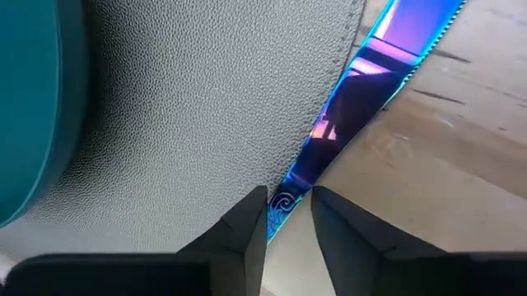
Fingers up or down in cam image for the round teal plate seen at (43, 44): up
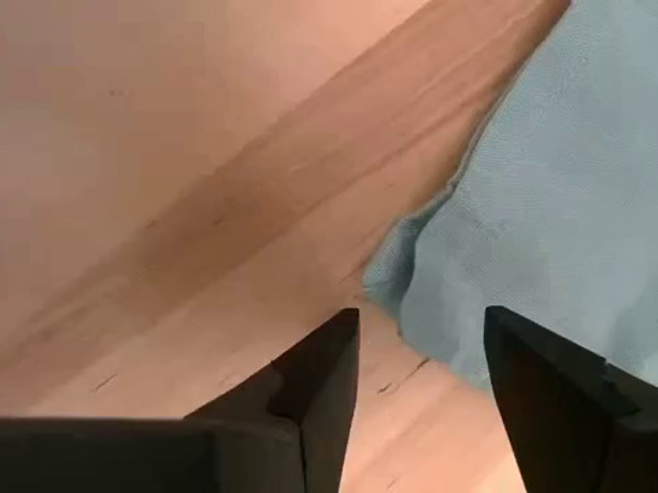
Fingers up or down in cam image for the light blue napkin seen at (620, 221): up
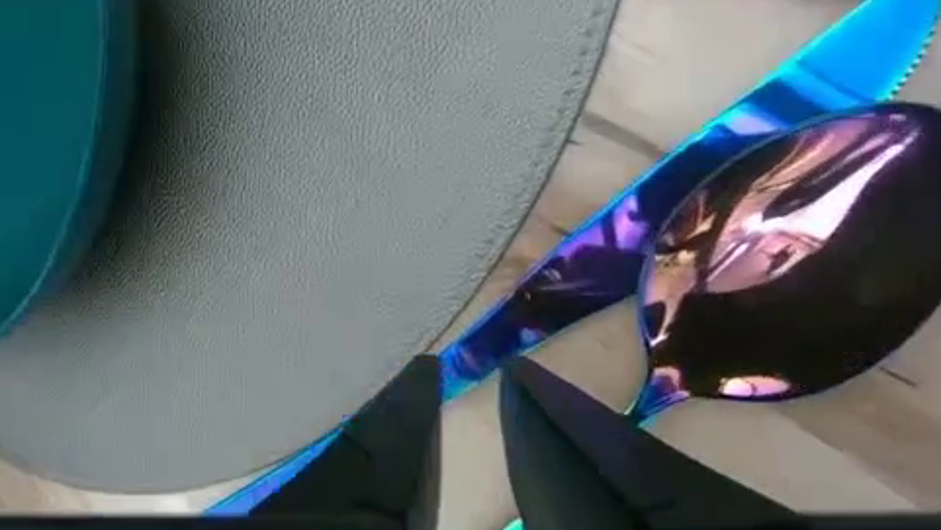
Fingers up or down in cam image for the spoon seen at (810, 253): up
